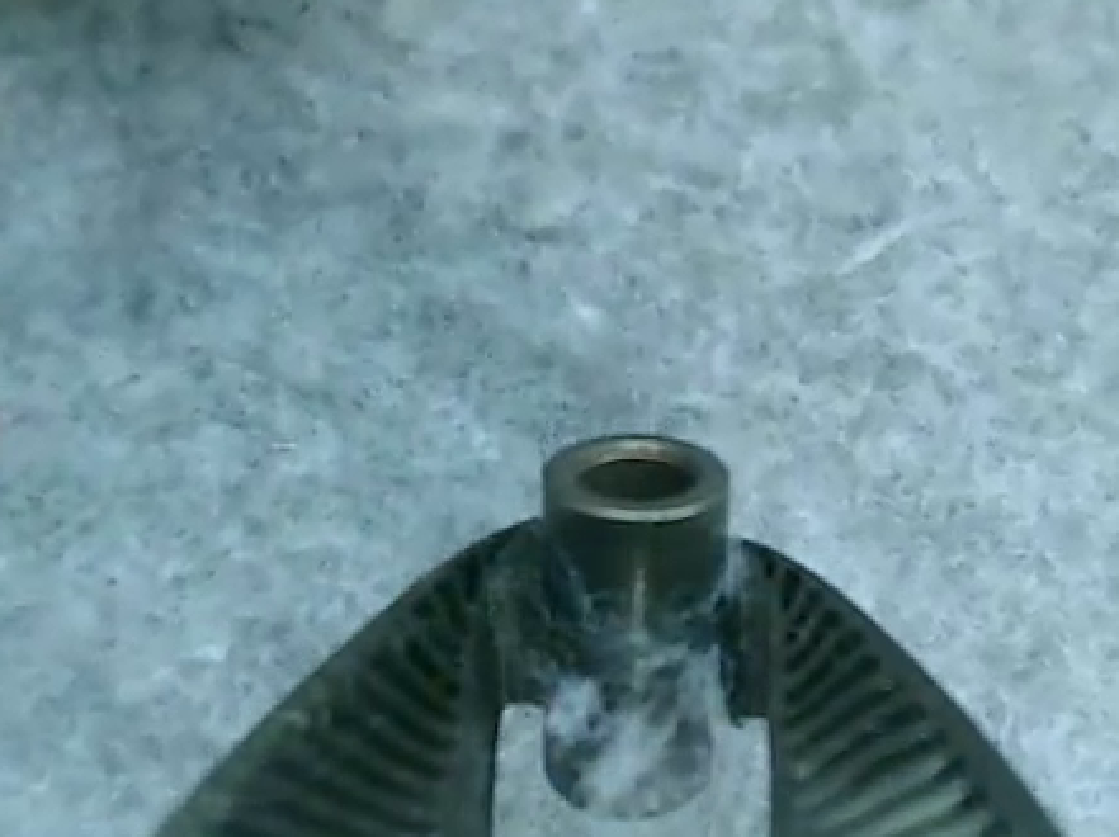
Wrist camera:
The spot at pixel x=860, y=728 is 59 mm above the tabletop.
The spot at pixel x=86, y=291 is 0 mm above the tabletop.
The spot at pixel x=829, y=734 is 60 mm above the tabletop.
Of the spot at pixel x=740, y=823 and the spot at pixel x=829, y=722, the spot at pixel x=740, y=823 is lower.
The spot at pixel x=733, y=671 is 42 mm above the tabletop.
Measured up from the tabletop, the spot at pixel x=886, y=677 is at 54 mm.
